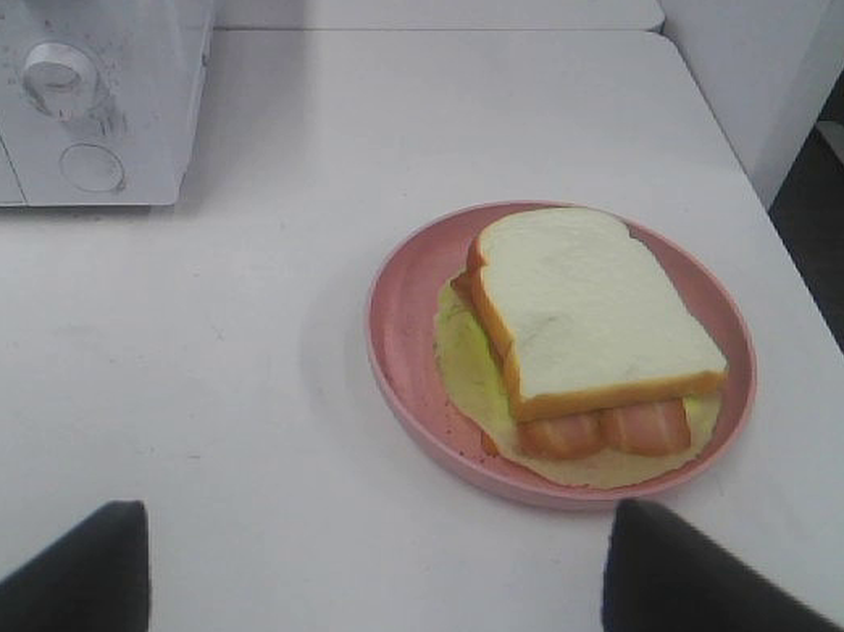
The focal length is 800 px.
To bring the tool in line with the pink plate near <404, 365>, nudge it right.
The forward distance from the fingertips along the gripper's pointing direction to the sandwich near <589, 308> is 29.0 cm.
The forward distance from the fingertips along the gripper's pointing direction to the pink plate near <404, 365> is 30.2 cm.
